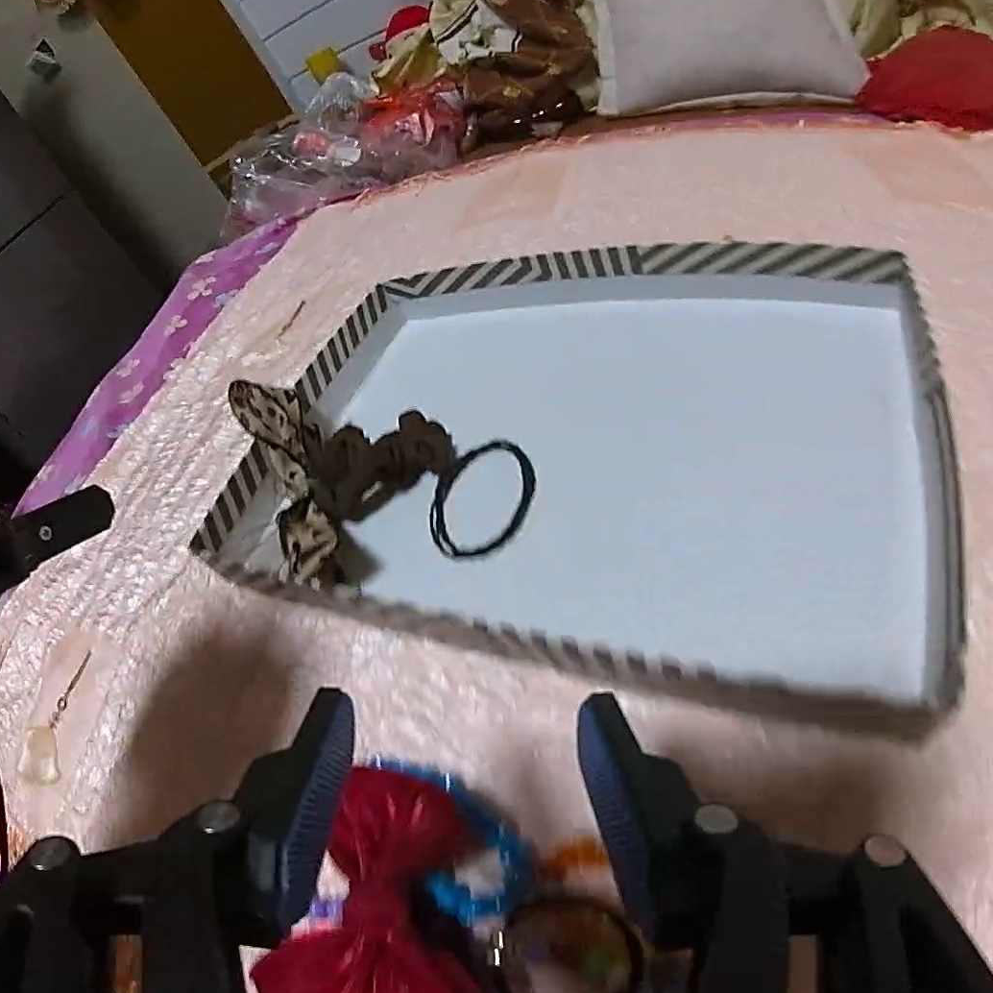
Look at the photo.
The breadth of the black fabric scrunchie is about 5.2 cm.
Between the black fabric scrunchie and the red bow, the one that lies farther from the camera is the black fabric scrunchie.
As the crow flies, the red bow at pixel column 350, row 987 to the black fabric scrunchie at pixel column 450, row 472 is 22.3 cm.
